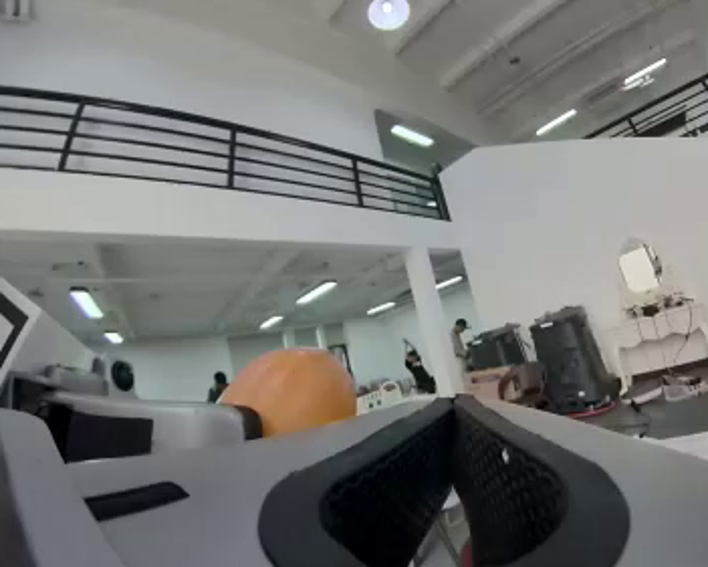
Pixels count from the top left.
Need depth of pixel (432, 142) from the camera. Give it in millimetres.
5065 mm.
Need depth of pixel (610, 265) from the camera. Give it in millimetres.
2297 mm.
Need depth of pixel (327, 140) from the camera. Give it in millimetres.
3502 mm.
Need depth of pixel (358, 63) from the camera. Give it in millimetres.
4014 mm.
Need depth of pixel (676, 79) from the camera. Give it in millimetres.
3248 mm.
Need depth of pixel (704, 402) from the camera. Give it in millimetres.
1224 mm.
